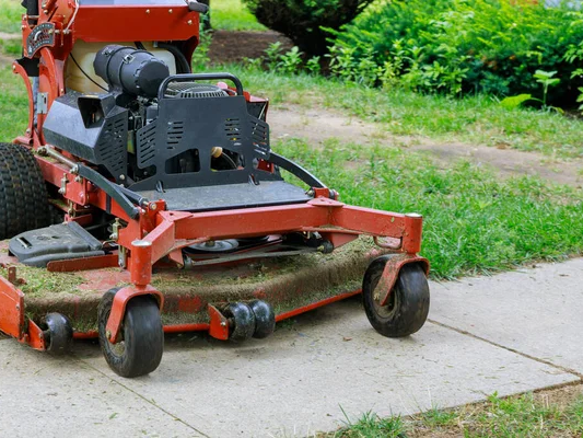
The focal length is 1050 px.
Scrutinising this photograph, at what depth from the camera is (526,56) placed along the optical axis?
1047cm

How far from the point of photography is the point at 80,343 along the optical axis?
4399mm

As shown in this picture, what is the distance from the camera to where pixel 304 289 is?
15.5 feet

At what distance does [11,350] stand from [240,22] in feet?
45.0

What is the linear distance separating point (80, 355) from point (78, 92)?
162 cm

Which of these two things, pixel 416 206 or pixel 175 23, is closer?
pixel 175 23

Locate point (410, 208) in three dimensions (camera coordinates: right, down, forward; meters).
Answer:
(0.73, -0.06, 6.44)

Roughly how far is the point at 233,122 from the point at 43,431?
1840 mm

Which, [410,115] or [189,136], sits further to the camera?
[410,115]

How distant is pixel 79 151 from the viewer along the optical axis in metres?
4.82

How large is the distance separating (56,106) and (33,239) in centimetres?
78

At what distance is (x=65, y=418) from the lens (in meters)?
3.62

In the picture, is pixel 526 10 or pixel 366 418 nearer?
pixel 366 418

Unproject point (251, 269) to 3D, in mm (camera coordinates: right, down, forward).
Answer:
(-183, 230, 4725)

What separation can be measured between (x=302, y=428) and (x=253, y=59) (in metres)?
10.3

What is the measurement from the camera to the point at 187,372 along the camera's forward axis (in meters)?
4.11

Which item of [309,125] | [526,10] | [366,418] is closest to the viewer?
[366,418]

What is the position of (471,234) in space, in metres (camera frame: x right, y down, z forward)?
(1.03, 0.09, 5.97)

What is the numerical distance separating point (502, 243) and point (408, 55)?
5838mm

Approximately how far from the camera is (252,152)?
493 cm

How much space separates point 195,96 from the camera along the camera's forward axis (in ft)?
15.7

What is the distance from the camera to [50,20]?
5.35 metres

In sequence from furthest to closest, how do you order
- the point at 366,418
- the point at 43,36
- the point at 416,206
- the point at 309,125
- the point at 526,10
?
the point at 526,10 > the point at 309,125 > the point at 416,206 > the point at 43,36 > the point at 366,418
